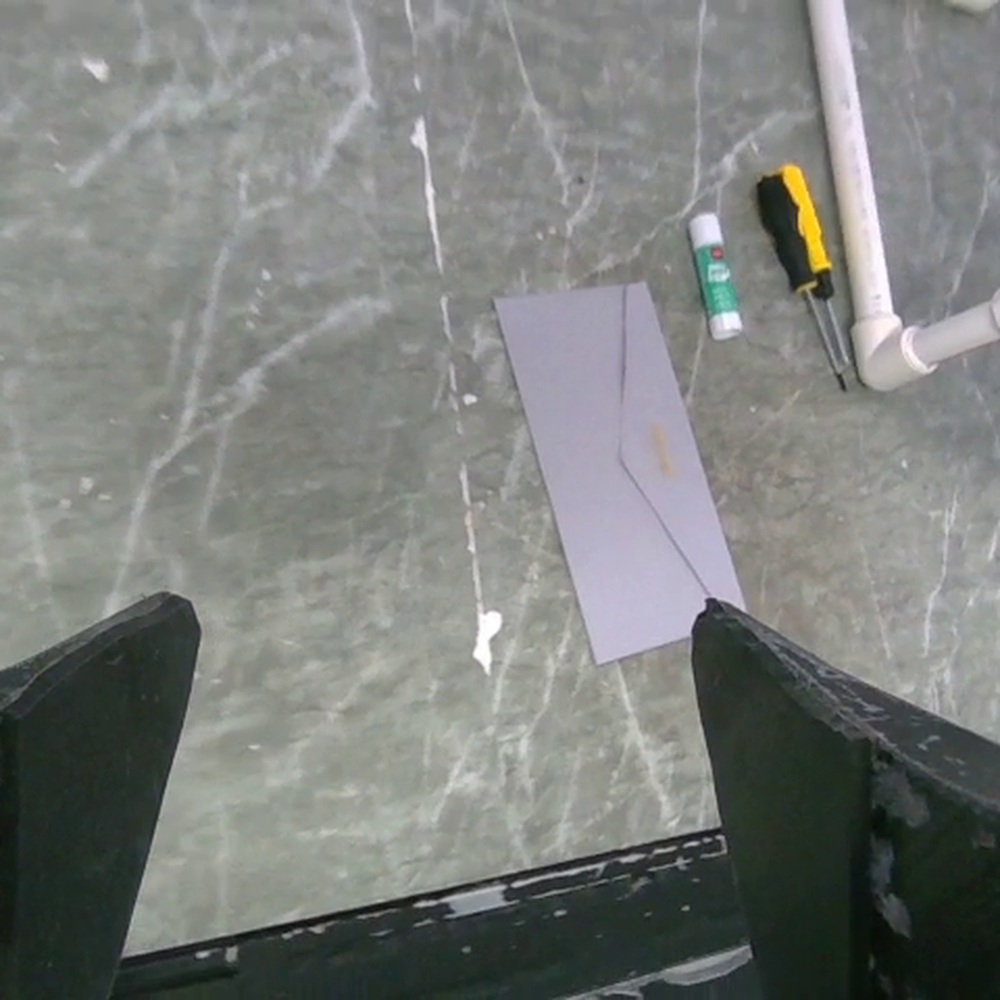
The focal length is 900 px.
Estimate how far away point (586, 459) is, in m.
0.53
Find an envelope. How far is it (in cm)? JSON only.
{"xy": [638, 519], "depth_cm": 53.4}
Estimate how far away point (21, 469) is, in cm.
41.1
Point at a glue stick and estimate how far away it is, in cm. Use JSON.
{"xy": [705, 228], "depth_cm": 59.4}
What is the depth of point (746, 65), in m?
0.66
